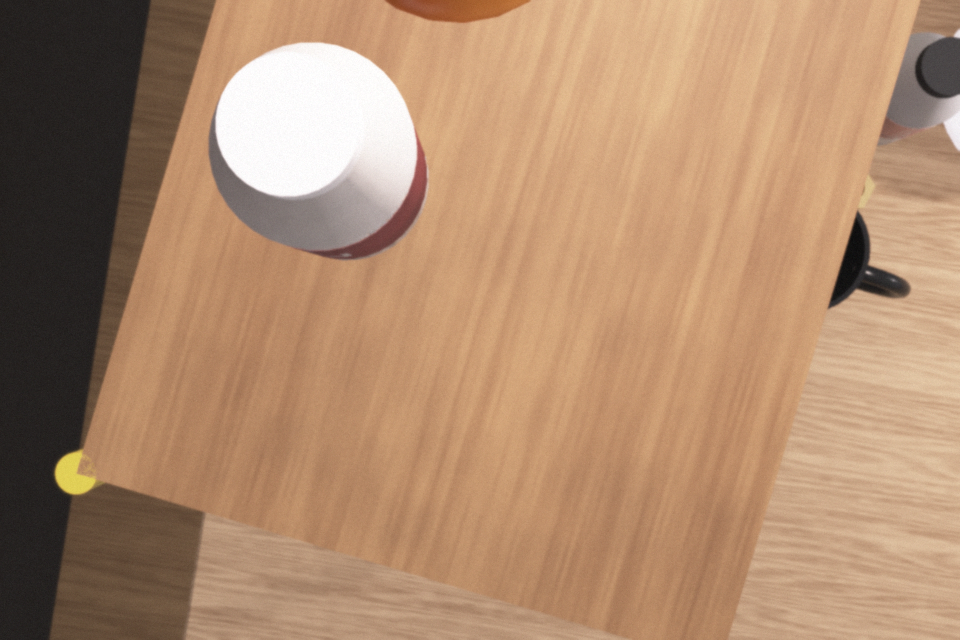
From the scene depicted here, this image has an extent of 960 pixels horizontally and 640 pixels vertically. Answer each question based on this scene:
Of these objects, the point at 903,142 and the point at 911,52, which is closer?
the point at 911,52

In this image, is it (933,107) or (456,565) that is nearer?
(456,565)

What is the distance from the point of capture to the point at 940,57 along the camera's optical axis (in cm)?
81.4

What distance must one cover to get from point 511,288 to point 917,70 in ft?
1.376

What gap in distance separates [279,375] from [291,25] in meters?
0.106

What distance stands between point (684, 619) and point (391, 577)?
506 millimetres

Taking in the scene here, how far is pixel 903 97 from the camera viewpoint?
2.777 feet

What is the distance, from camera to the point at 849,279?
881 millimetres

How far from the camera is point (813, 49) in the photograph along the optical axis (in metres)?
0.481

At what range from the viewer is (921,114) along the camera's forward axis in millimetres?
850

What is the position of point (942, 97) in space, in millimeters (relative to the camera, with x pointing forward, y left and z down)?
(823, -239, -115)

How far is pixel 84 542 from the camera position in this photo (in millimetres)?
1893

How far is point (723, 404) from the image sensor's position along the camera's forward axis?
48.3cm

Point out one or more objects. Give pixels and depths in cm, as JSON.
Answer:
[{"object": "bottle", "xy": [319, 152], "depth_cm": 33.4}]

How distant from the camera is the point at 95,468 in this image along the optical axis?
483 mm

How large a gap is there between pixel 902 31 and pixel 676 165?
0.079m

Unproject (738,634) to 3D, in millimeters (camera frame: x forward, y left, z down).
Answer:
(971, -157, 192)

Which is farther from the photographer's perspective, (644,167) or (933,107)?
(933,107)
